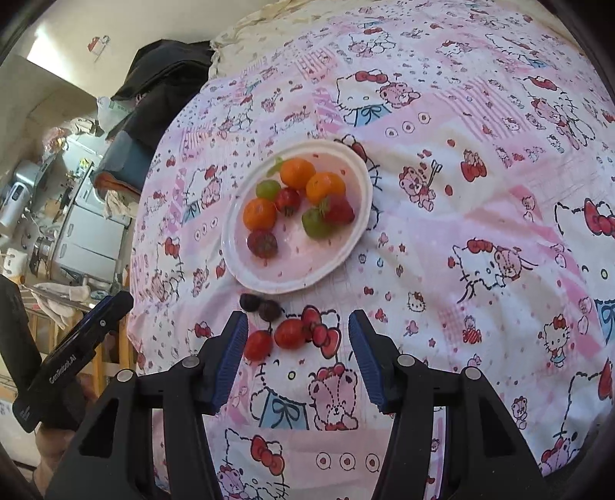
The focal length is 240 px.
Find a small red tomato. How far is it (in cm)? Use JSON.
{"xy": [288, 200], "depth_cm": 27.2}
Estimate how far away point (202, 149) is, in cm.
45.0
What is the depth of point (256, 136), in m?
0.37
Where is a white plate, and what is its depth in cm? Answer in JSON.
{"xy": [356, 181], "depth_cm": 24.1}
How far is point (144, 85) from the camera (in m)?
0.74
